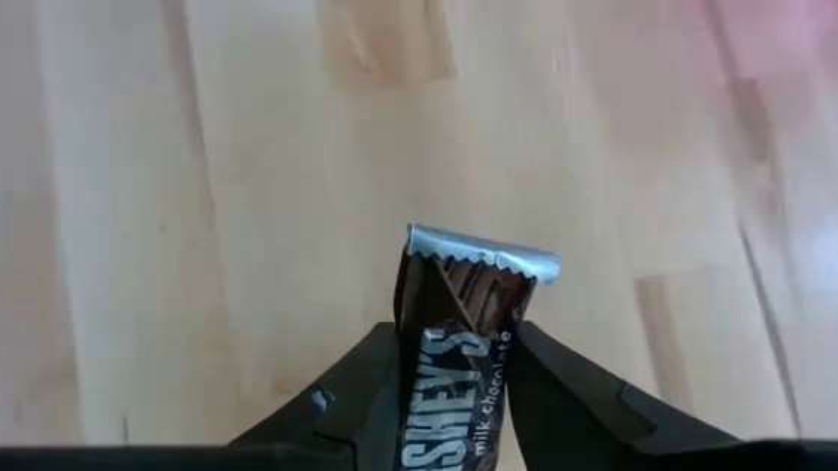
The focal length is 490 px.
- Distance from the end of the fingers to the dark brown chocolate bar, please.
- Around 0.023 m, I'd say.
